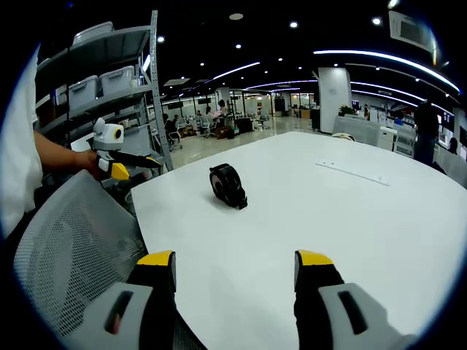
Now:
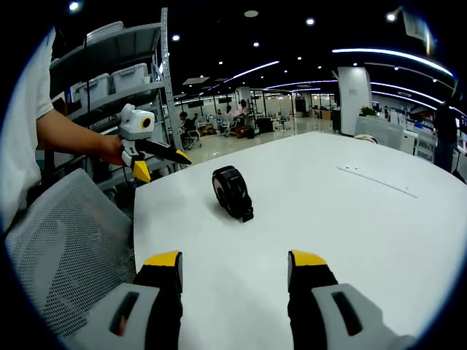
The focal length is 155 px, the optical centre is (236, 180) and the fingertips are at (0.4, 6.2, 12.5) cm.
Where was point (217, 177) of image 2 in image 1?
[215, 173]
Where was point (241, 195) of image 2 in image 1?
[237, 187]
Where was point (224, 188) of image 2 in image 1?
[222, 182]
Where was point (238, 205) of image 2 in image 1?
[234, 196]
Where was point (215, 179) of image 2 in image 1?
[214, 174]
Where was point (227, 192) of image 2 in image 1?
[225, 185]
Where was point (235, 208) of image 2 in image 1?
[232, 199]
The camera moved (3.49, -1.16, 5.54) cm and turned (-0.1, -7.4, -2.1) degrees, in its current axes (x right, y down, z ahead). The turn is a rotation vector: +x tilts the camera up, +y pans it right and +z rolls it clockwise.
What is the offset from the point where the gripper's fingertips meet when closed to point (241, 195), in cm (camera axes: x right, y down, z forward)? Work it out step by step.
In image 1: (237, 187)
Lens distortion: small
Without the rotation = (237, 187) rotated by (0.1, 7.4, 2.1) degrees = (257, 187)
Disparity in x = 257 - 241 = 16 px
Pixels from centre = 257 - 236 = 21 px
Depth = (focal length * move right - pixels from centre * move ahead) / disparity = (155 * 3.49 - 21 * 5.54) / 16 = (540.95 - 116.34) / 16 = 424.61 / 16 = 26.5 cm
Right of the camera = (x - centre x) * depth / focal length = (241 - 236) * 26.5 / 155 = 0.9 cm
Down from the camera = (y - centre y) * depth / focal length = (195 - 180) * 26.5 / 155 = 2.6 cm
Offset = (right, down, depth) - fingertips = (0.9, 2.6, 26.5) - (0.4, 6.2, 12.5) = (0.5, -3.6, 14.0) cm
Between the fingers? no
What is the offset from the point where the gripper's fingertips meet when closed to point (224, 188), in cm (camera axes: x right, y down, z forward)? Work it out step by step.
In image 1: (222, 182)
Lens distortion: small
Without the rotation = (222, 182) rotated by (0.1, 7.4, 2.1) degrees = (242, 182)
Disparity in x = 242 - 224 = 18 px
Pixels from centre = 242 - 236 = 6 px
Depth = (focal length * move right - pixels from centre * move ahead) / disparity = (155 * 3.49 - 6 * 5.54) / 18 = (540.95 - 33.24) / 18 = 507.71 / 18 = 28.2 cm
Right of the camera = (x - centre x) * depth / focal length = (224 - 236) * 28.2 / 155 = -2.2 cm
Down from the camera = (y - centre y) * depth / focal length = (188 - 180) * 28.2 / 155 = 1.5 cm
Offset = (right, down, depth) - fingertips = (-2.2, 1.5, 28.2) - (0.4, 6.2, 12.5) = (-2.6, -4.7, 15.7) cm
Between the fingers? no
